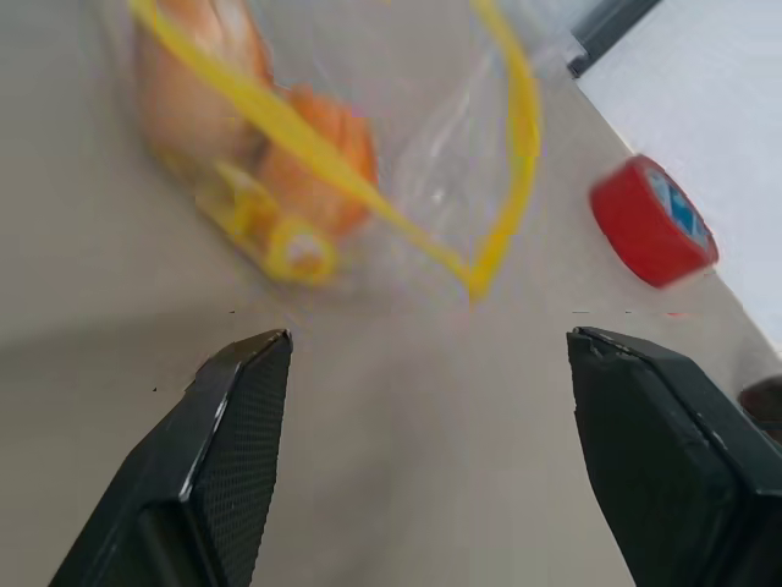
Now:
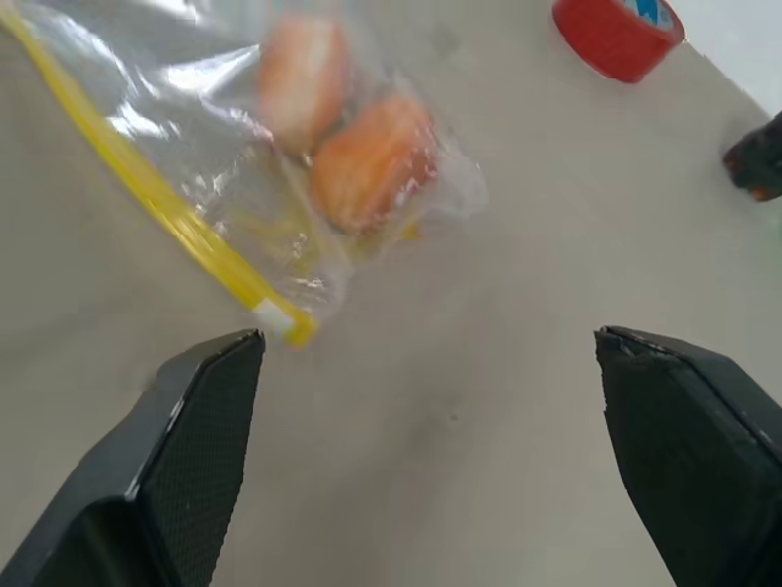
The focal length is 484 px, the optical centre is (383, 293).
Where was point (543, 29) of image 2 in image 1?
[575, 211]
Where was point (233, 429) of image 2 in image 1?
on the gripper
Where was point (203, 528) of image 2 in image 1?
on the gripper
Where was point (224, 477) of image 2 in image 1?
on the gripper
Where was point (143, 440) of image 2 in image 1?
on the gripper
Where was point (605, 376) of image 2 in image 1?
on the gripper
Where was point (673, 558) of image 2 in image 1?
on the gripper
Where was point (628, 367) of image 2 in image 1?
on the gripper
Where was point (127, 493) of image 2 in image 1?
on the gripper
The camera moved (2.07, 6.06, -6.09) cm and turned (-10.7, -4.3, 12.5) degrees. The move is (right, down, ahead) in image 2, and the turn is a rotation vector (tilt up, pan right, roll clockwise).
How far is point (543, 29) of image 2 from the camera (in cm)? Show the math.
Match in image 1: (575, 211)
Lens distortion: small
Corrected for the turn = (575, 211) rotated by (10.7, 4.3, -12.5) degrees = (596, 61)
Parallax in x = 596 - 543 = 53 px
Pixels from centre = 596 - 383 = 213 px
Depth = (focal length * move right - pixels from centre * move ahead) / parallax = (484 * 2.07 - 213 * (-6.09)) / 53 = (1001.88 - (-1297.17)) / 53 = 2299.05 / 53 = 43.4 cm
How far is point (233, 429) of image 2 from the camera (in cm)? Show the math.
Match in image 1: it moves with the camera, so can't triangulate
Depth by eye: about 8.3 cm
